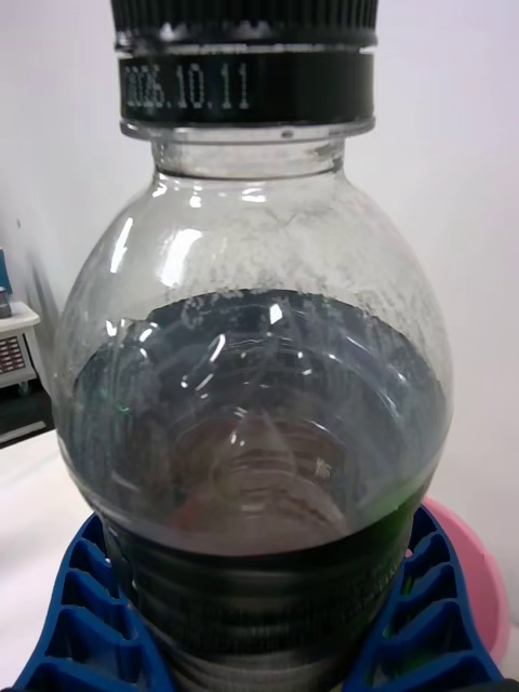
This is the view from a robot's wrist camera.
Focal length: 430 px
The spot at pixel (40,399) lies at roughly 301 cm from the camera.
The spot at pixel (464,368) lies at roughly 39 cm from the camera.
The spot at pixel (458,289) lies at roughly 38 cm from the camera.
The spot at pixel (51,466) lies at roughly 78 cm from the camera.
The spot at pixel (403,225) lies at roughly 40 cm from the camera.
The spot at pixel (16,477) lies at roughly 76 cm from the camera.
